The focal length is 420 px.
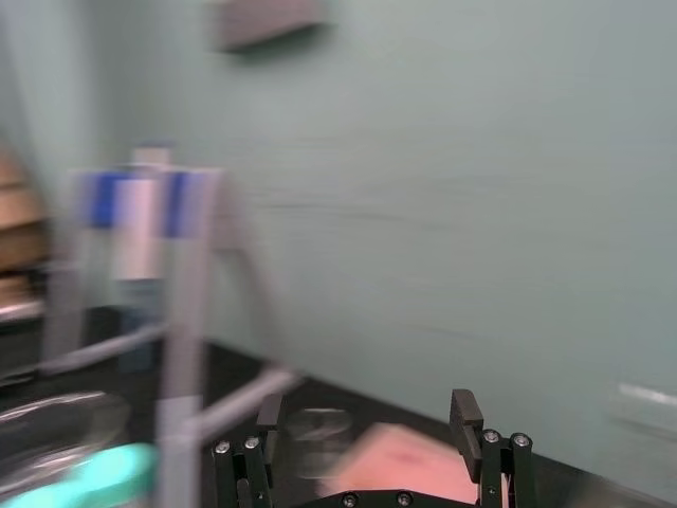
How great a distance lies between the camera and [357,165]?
29.09 inches

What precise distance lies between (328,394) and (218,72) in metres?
0.731

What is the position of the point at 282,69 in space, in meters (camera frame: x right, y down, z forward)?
(-0.113, -0.362, 0.784)

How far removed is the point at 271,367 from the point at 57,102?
4.488 ft

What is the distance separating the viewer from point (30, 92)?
1.498 meters

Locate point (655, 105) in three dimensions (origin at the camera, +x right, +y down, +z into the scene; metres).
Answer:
(0.360, -0.179, 0.475)

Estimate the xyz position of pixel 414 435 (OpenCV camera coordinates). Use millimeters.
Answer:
(59, 144, 343)

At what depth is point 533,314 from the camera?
616 mm

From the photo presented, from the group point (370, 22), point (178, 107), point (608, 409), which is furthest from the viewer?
point (178, 107)

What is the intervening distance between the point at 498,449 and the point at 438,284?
56.5 centimetres

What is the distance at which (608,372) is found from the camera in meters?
0.572

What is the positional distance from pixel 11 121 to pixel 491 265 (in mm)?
1975

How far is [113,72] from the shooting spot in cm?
113.6

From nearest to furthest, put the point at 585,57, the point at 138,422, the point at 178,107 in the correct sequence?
the point at 138,422
the point at 585,57
the point at 178,107

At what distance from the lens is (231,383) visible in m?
0.535

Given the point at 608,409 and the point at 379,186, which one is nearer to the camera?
the point at 608,409

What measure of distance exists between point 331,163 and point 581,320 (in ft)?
1.577

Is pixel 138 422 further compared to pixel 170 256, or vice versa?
pixel 170 256

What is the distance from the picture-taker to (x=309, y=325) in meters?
0.914

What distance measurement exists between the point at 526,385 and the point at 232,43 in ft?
2.647

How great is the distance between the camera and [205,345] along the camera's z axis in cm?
64.3

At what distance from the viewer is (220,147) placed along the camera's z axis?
94.5 cm
